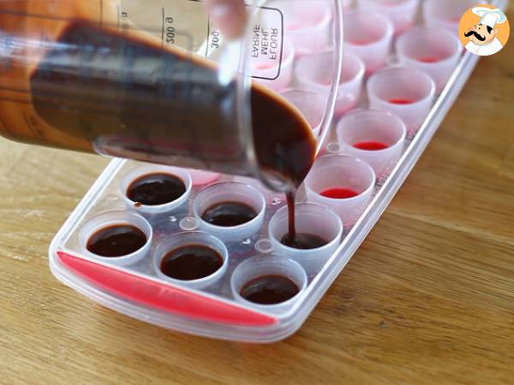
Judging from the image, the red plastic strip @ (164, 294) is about 8 centimetres long.
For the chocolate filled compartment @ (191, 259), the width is 3 centimetres.
